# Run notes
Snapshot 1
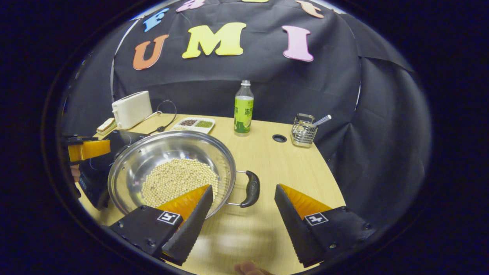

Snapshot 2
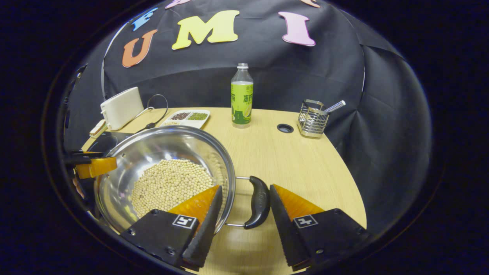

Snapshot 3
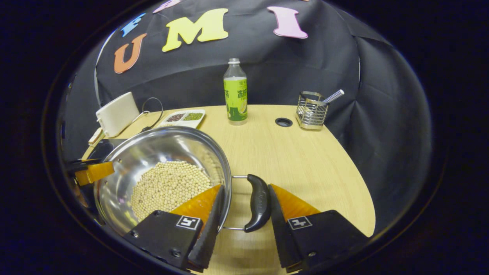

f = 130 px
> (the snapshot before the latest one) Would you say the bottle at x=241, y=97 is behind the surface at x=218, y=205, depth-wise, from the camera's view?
yes
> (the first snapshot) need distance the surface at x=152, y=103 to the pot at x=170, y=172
0.701 metres
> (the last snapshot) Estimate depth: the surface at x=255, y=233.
0.127 metres
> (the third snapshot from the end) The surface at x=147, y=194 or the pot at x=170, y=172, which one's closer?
the surface at x=147, y=194
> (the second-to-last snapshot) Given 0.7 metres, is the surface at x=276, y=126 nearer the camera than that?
yes
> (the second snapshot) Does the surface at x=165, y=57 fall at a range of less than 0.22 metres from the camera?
no
